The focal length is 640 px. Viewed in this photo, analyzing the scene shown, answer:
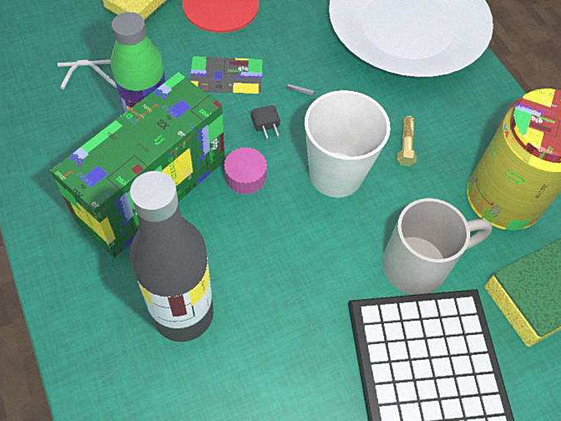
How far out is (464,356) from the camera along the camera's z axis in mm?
602

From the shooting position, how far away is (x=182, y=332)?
1.937 feet

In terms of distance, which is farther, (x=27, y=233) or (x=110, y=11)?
(x=110, y=11)

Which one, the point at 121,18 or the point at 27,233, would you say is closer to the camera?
the point at 121,18

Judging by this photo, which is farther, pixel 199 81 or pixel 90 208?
pixel 199 81

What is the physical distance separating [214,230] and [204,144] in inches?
3.62

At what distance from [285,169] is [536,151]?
0.860 ft

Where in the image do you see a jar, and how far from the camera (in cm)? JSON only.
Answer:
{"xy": [532, 158], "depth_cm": 58.4}

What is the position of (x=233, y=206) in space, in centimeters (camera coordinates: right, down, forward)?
(-5.1, -0.4, 68.8)

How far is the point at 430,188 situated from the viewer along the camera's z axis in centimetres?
71.2

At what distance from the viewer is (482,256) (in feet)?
2.208

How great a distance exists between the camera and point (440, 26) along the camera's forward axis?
829 millimetres

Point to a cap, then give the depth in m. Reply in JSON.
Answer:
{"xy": [245, 170], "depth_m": 0.684}

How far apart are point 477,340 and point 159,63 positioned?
1.335ft

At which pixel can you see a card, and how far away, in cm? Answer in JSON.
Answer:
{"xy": [227, 74], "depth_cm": 77.7}

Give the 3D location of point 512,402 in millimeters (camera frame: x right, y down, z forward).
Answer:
(215, 178, 600)

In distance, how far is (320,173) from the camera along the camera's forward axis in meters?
0.661

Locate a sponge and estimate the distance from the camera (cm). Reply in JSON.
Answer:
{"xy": [555, 286], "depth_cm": 62.1}

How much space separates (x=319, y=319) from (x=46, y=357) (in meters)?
0.262

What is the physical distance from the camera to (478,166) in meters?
0.673

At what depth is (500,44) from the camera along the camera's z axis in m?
2.050
